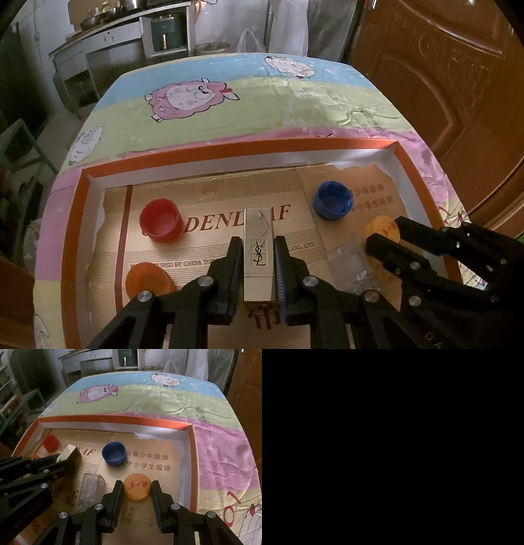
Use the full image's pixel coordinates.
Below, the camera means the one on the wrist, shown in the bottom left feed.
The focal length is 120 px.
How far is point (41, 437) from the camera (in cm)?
19.5
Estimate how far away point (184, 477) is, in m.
0.127
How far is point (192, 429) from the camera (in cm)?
13.5
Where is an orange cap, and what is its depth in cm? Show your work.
Position in the image: (137, 488)
Opposite edges: (137, 472), (137, 501)
Apparent size = 501 - 472 = 29 px
Real size ≈ 3.0 cm
Depth = focal length × real size / apparent size = 120 × 3.0 / 29 = 12.4 cm
